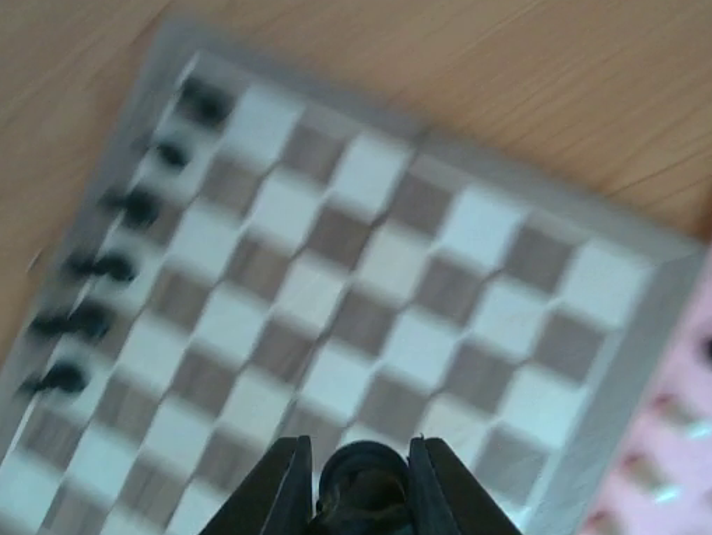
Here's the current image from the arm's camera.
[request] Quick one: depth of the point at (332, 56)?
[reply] 291 mm.
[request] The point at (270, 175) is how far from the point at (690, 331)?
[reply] 217 mm.
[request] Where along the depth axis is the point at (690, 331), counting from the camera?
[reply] 262 mm.
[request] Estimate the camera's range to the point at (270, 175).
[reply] 266 mm.
